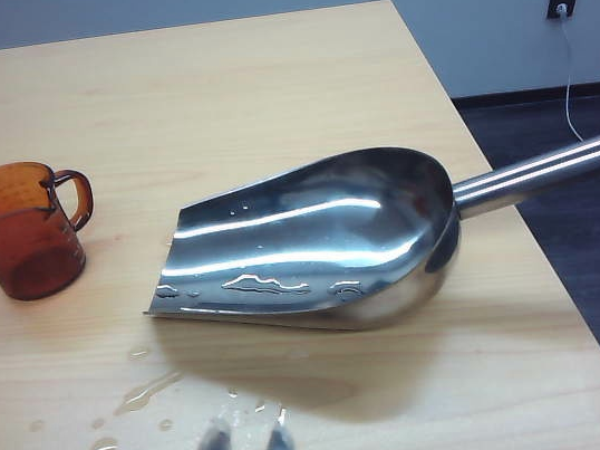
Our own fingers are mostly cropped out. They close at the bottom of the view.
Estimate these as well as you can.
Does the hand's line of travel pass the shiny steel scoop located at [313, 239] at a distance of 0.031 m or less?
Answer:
no
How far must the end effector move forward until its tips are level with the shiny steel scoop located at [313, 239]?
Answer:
About 0.184 m.
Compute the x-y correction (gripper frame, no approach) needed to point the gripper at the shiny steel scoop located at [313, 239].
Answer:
Right: 0.014 m / down: 0.067 m.
